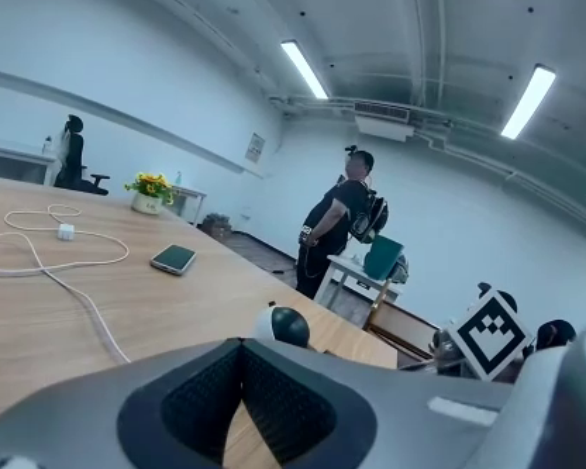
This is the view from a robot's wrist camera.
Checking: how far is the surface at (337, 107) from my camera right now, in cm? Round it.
The surface at (337, 107) sits about 367 cm away.
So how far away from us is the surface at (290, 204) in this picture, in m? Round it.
Estimated at 4.50 m.
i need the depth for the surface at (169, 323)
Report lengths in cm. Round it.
Roughly 27 cm.
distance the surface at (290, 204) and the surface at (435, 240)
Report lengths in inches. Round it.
Roughly 108 in in a straight line.
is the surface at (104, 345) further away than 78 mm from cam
yes
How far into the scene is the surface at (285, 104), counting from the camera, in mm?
The depth is 4204 mm.
